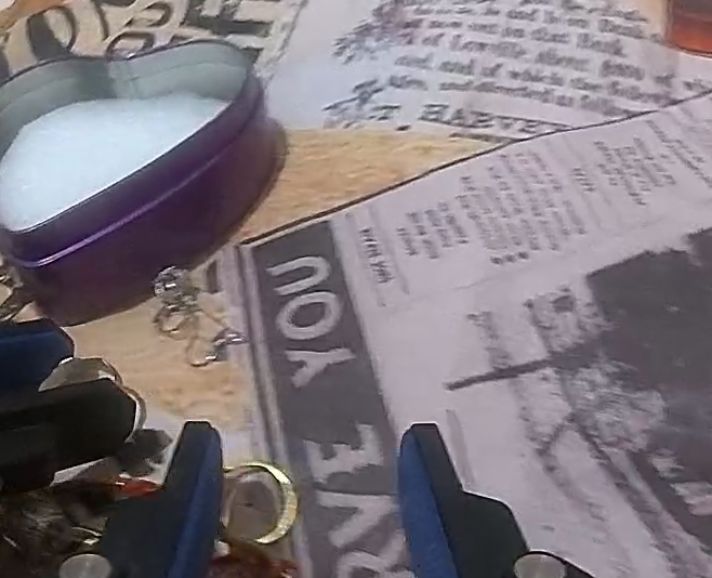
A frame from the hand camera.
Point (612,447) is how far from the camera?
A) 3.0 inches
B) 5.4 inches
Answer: B)
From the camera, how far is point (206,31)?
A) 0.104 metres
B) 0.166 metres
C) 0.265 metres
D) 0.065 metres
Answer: C)
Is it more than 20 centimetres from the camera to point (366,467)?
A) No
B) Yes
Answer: A)
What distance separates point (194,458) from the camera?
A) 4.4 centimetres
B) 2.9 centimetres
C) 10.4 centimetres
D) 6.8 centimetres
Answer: C)
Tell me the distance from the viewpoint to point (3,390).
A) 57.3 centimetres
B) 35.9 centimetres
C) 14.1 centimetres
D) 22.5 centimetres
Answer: C)
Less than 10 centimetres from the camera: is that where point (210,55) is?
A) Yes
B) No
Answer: B)
